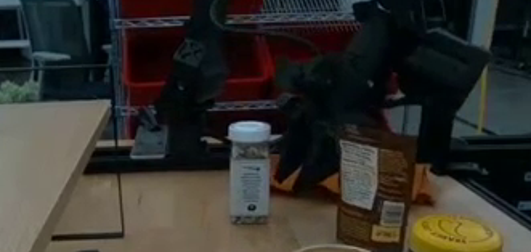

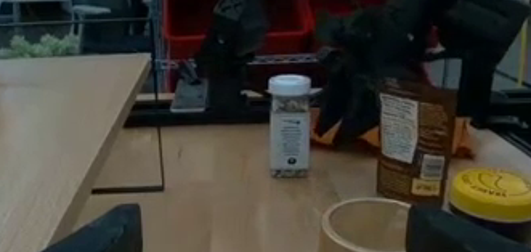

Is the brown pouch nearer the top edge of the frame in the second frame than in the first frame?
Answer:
yes
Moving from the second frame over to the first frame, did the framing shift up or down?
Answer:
up
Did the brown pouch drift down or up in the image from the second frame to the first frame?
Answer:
down
